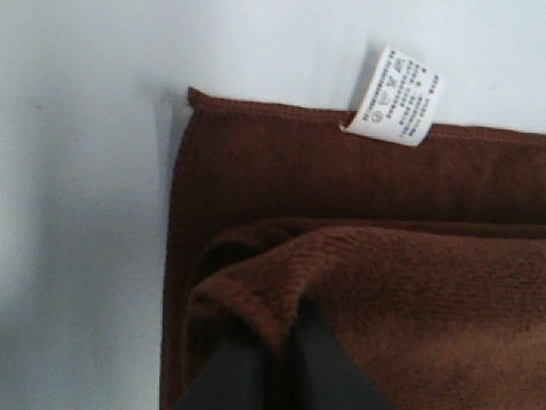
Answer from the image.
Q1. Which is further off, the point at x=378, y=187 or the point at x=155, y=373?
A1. The point at x=378, y=187.

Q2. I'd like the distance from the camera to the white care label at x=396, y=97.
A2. Around 17.9 centimetres.

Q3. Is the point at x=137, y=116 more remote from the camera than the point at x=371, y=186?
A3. Nope.

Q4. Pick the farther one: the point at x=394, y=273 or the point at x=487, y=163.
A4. The point at x=487, y=163.

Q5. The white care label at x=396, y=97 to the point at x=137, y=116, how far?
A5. Around 8.0 centimetres.

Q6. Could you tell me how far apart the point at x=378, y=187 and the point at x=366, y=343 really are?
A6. Around 6.8 centimetres.

